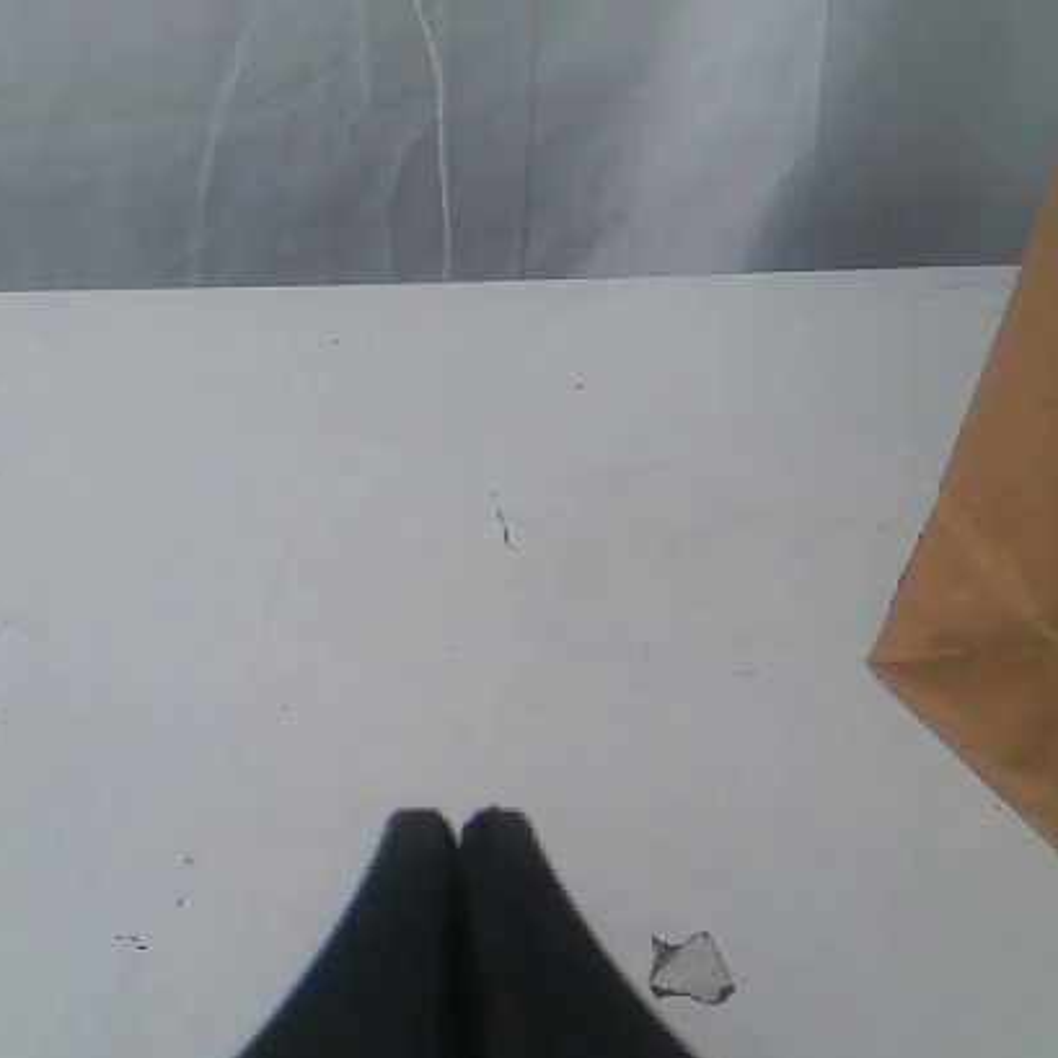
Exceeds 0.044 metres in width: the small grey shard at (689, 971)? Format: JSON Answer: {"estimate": false}
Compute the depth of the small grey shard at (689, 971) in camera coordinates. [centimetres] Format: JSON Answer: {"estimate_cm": 31.9}
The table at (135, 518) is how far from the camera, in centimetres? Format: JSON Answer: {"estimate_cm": 50.0}
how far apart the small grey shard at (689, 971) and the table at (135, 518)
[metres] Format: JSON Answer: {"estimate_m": 0.283}
